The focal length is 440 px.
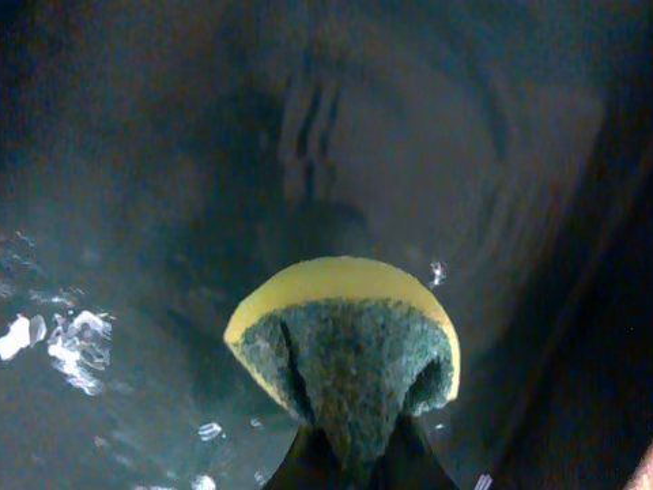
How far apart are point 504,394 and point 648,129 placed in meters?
0.095

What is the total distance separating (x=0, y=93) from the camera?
0.108 m

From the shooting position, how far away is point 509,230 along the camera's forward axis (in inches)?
5.12

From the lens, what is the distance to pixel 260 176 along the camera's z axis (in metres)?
0.119

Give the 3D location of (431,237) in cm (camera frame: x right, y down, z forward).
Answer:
(3.1, -0.2, 12.8)

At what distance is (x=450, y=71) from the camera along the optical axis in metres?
0.117

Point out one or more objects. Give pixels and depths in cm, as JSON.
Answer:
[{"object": "sponge", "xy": [342, 339], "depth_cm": 8.4}]

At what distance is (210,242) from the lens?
122mm

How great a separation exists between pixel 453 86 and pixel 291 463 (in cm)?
10.0

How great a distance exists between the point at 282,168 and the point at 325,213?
17 mm

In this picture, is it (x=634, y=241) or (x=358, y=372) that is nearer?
(x=358, y=372)

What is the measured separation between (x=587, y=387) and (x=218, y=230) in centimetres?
11.4

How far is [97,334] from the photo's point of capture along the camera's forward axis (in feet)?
0.410

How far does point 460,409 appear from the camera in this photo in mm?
143

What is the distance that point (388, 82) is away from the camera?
11.6 cm

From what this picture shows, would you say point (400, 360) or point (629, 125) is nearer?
point (400, 360)

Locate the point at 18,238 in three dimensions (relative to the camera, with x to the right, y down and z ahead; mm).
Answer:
(-77, -2, 116)
